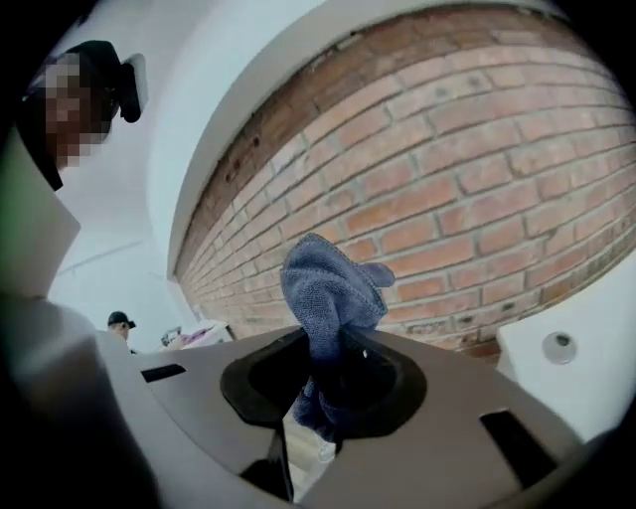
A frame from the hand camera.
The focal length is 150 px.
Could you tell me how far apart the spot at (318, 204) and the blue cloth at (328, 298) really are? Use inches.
About 11.2 inches, straight-line.
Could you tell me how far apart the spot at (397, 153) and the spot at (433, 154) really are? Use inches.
About 2.7 inches, straight-line.
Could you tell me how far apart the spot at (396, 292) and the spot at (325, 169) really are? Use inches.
About 12.5 inches, straight-line.
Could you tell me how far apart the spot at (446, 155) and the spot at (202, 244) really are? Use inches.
About 43.0 inches, straight-line.
